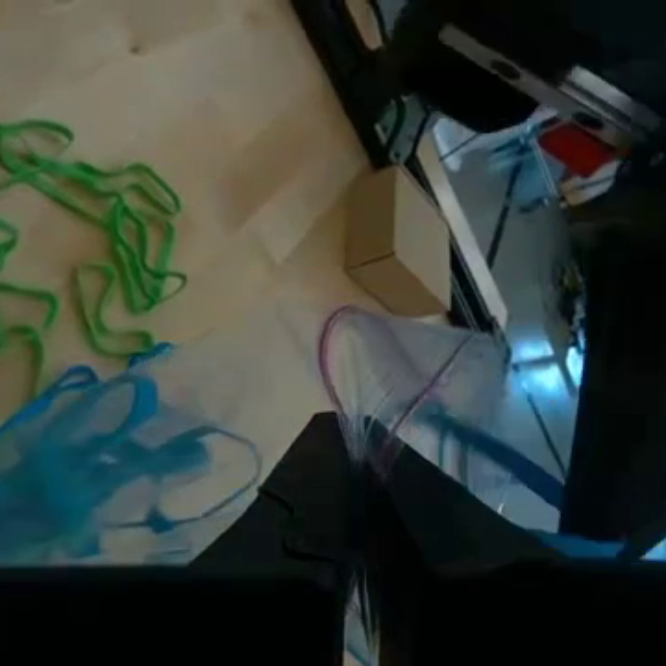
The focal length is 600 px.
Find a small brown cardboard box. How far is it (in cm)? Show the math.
Pixel: (396, 230)
Edge pixels: (397, 169), (397, 313)
Apparent size = 313 - 169 = 144 px
True size ~ 13.3 cm
Depth = focal length * true size / apparent size = 600 * 13.3 / 144 = 55.4 cm
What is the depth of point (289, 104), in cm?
52.6
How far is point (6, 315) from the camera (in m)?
0.283
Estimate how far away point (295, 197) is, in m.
0.502
